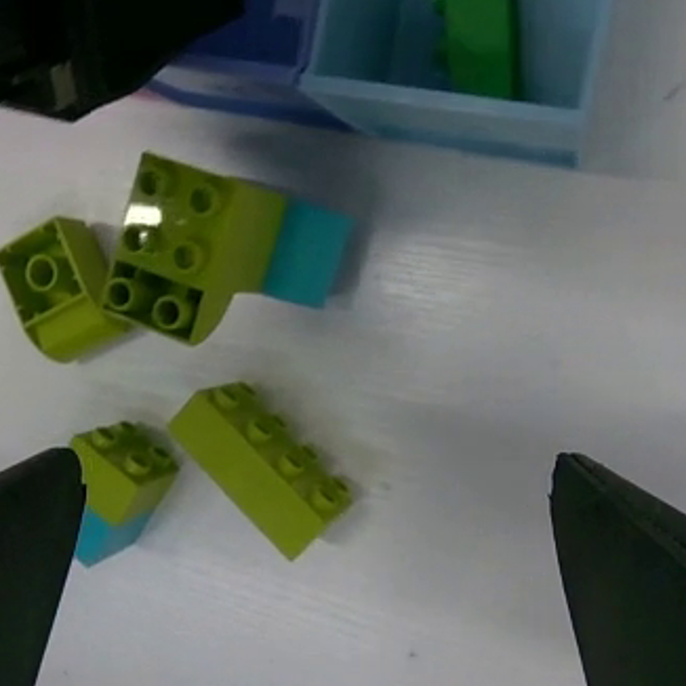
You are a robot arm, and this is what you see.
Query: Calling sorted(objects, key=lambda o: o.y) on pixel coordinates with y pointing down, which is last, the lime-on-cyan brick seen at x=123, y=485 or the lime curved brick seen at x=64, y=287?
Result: the lime-on-cyan brick
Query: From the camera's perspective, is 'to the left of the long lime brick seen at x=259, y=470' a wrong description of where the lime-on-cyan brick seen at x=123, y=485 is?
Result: no
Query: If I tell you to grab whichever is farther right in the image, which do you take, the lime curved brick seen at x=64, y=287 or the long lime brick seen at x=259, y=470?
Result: the long lime brick
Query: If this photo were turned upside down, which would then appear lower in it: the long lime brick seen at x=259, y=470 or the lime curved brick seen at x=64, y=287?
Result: the lime curved brick
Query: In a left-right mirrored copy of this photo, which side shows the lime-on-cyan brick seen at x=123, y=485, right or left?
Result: right
